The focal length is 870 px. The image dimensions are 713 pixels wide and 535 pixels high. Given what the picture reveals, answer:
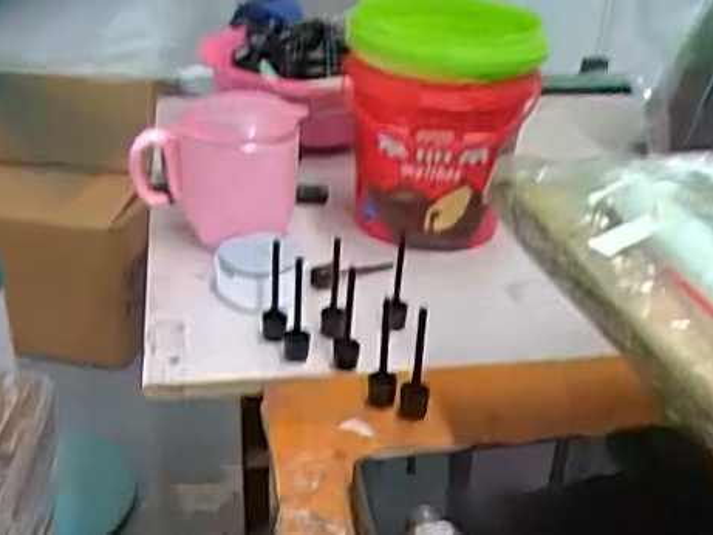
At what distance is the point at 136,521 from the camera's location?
4.222 feet

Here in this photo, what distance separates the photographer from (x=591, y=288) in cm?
31.9

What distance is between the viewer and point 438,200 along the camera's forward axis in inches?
22.99

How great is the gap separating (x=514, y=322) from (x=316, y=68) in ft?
0.955

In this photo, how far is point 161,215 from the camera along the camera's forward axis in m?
0.613

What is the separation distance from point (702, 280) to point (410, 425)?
186 mm

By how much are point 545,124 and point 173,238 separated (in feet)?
1.512

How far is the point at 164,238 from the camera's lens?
0.614 metres

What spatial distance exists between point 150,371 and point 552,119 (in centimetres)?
57.8

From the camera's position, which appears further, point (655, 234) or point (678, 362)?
point (655, 234)

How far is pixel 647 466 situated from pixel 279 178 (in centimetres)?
29.0

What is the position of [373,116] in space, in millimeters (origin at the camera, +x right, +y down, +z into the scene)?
(11, -96, 557)

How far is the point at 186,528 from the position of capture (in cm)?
129.6

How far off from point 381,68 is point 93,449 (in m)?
0.932

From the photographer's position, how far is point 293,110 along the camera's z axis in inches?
23.30

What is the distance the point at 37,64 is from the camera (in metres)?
1.305

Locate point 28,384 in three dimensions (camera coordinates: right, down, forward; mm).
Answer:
(-331, 118, 880)

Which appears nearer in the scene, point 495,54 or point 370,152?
point 495,54

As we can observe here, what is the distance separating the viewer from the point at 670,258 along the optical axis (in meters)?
0.310

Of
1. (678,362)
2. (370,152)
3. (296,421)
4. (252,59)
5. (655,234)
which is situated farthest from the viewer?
(252,59)

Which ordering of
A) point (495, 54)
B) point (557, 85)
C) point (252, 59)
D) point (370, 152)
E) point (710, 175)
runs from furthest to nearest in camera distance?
1. point (557, 85)
2. point (252, 59)
3. point (370, 152)
4. point (495, 54)
5. point (710, 175)

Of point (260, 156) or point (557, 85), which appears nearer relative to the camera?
point (260, 156)

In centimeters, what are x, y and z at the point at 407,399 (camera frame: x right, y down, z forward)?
(2.6, 6.8, 44.7)
